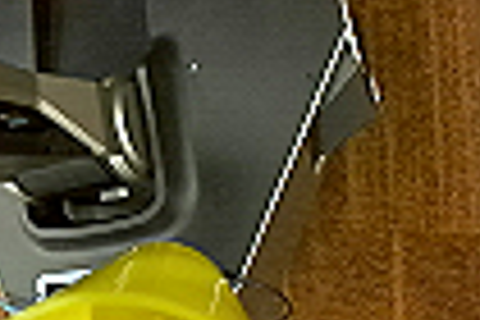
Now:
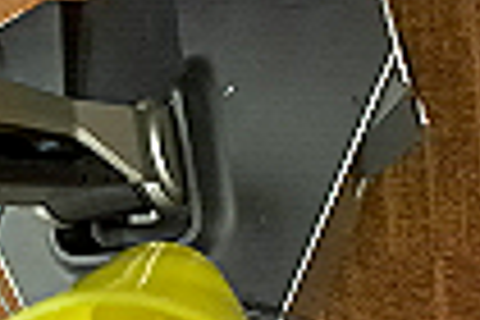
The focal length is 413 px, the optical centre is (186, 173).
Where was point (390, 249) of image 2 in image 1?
[352, 224]
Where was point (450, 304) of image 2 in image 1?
[406, 274]
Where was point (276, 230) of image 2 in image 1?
[235, 201]
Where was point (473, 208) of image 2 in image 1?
[428, 184]
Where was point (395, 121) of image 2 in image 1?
[349, 96]
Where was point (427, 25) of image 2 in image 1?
[389, 8]
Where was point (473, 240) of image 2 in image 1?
[427, 214]
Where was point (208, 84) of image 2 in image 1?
[171, 62]
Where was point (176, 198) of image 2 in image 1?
[139, 171]
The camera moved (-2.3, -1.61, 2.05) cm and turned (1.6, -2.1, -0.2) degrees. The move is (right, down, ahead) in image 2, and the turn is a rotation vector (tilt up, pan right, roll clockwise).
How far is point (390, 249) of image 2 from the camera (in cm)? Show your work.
Same point in image 1: (352, 224)
Lens distortion: small
With the camera's turn undone = (352, 224) rotated by (-1.6, 2.1, 0.2) degrees = (370, 237)
Shift in x = 370 − 390 = -20 px
Pixels from centre = 370 − 186 = 184 px
Depth = (focal length × move right − pixels from centre × move ahead) / shift = (413 × (-2.3) − 184 × 2.05) / (-20) = (-949.9 − 377.2) / (-20) = -1327.1 / (-20) = 66.4 cm
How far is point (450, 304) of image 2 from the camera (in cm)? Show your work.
Same point in image 1: (406, 274)
Lens distortion: small
With the camera's turn undone = (406, 274) rotated by (-1.6, 2.1, 0.2) degrees = (427, 289)
Shift in x = 427 − 450 = -23 px
Pixels from centre = 427 − 186 = 241 px
Depth = (focal length × move right − pixels from centre × move ahead) / shift = (413 × (-2.3) − 241 × 2.05) / (-23) = (-949.9 − 494.05) / (-23) = -1443.95 / (-23) = 62.8 cm
